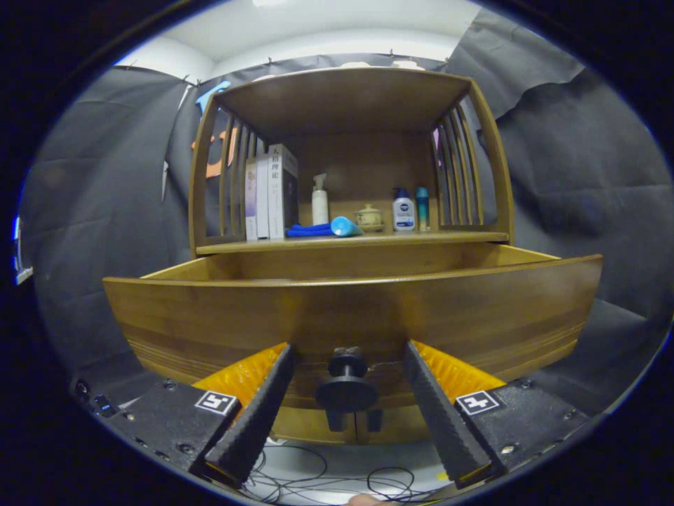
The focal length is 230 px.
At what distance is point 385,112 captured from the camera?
1.570 ft

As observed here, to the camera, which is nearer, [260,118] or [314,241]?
[314,241]

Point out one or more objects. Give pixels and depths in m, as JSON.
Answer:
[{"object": "wooden drawer", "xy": [347, 309], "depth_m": 0.135}, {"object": "light blue roll", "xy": [342, 227], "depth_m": 0.347}, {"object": "small lidded jar", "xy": [368, 217], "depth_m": 0.578}, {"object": "white spray bottle", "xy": [319, 200], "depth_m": 0.621}]

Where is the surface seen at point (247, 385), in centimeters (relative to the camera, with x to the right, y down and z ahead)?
(-4.5, 7.3, 8.5)

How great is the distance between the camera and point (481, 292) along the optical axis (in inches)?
5.04

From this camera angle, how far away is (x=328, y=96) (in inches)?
15.65

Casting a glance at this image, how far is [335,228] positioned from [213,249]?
0.207 m

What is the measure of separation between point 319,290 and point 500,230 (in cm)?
34.7

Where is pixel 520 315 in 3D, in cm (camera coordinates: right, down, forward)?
(14.7, 5.7, 13.0)

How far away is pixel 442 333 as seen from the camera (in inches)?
5.32

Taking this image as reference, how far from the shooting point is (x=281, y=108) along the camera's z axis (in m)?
0.433

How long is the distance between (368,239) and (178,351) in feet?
0.919

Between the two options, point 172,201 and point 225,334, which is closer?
point 225,334

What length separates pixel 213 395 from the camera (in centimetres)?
6.4

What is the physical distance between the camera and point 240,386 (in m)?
0.082

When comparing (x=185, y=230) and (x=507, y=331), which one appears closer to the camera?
(x=507, y=331)

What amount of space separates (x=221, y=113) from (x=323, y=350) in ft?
4.303

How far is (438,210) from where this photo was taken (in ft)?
2.043
